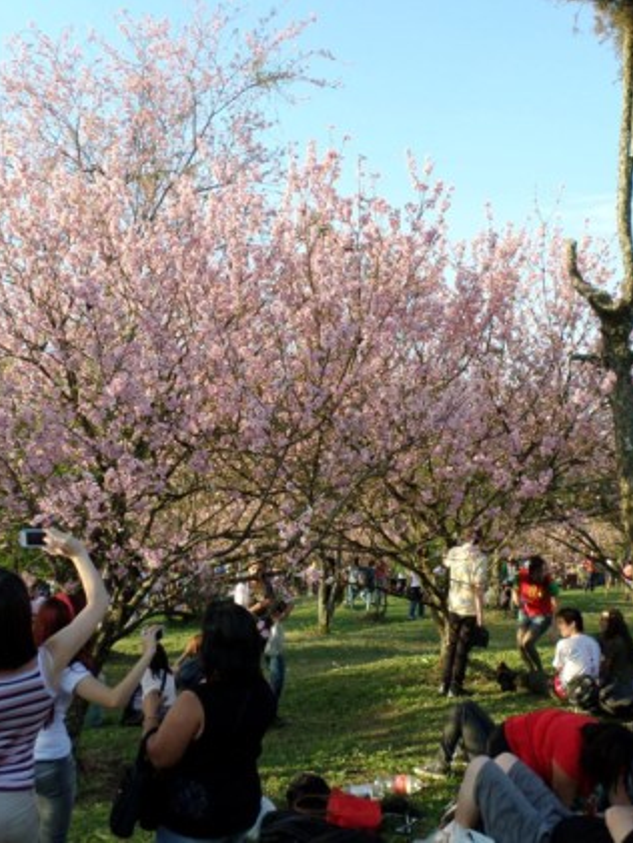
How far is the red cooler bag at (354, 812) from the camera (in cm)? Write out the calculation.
Opposite edges: (327, 803), (383, 820)
Actual size ≈ 34.1 cm
Size in the image = √((383 − 327)² + (820 − 803)²) = 59 px
Focal length ≈ 900 px
Depth = focal length × actual size / size in the image = 900 × 34.1 / 59 = 520.2 cm
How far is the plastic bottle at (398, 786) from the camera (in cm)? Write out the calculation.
Opposite edges: (372, 786), (423, 783)
Actual size ≈ 35.8 cm
Size in the image = √((423 − 372)² + (786 − 783)²) = 51 px
Depth = focal length × actual size / size in the image = 900 × 35.8 / 51 = 631.8 cm
